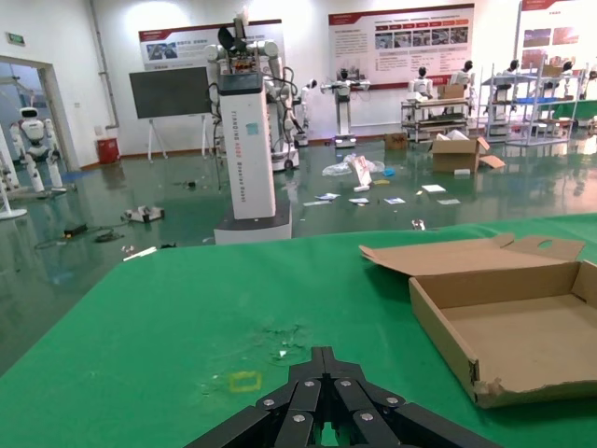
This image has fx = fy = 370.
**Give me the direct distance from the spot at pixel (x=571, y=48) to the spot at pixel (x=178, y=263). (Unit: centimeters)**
~735.2 cm

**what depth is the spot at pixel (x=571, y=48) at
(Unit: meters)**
~5.733 m

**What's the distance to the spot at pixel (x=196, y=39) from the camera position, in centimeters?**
~612.6 cm

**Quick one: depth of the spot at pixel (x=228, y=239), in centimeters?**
~235.6 cm

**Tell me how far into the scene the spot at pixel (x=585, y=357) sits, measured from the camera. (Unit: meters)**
~0.411 m

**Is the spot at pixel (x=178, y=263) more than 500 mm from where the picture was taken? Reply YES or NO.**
YES

